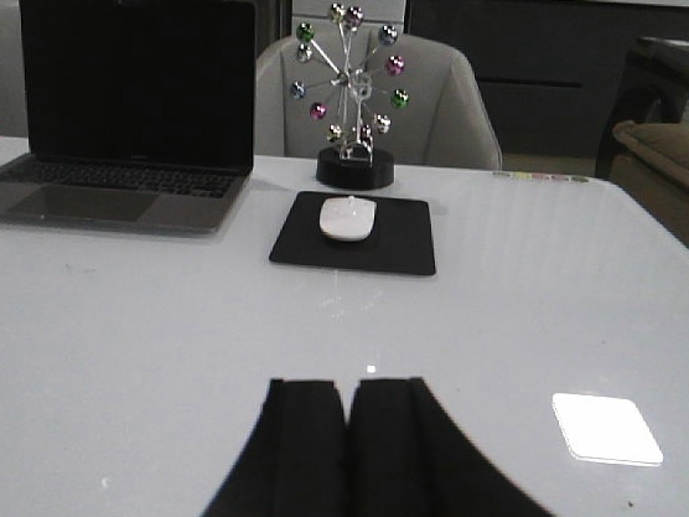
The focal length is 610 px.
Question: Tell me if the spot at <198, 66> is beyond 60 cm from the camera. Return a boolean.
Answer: true

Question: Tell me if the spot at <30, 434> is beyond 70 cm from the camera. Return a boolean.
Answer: false

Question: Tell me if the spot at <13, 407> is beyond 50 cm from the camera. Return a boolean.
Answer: false

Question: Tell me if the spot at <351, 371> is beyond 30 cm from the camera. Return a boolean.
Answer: true

